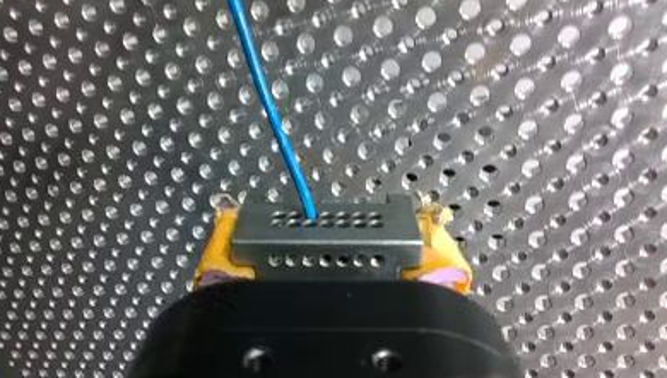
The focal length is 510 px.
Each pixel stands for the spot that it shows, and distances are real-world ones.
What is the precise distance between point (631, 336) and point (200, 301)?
0.897ft

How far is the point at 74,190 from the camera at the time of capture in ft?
1.136

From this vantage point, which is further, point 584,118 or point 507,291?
point 507,291

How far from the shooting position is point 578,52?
9.02 inches

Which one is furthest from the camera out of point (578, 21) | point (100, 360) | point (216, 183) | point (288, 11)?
point (100, 360)

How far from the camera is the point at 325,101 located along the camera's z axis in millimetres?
272

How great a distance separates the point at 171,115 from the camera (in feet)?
0.992

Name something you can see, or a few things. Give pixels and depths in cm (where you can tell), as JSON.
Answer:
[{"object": "connector", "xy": [327, 245], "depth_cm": 11.0}, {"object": "blue cable", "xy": [269, 113]}]

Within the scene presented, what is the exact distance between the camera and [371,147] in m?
0.276

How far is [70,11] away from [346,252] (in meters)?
0.266

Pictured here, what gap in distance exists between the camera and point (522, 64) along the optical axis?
0.238 meters

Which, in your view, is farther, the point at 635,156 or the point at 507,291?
the point at 507,291

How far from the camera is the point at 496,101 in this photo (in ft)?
0.814

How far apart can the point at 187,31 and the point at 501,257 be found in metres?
0.209

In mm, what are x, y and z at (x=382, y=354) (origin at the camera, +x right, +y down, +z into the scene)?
(7, 24, 74)

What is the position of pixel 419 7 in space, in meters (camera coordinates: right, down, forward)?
(0.040, -0.084, 0.244)

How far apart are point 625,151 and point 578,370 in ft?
0.434

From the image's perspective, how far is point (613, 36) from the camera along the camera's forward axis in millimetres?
223
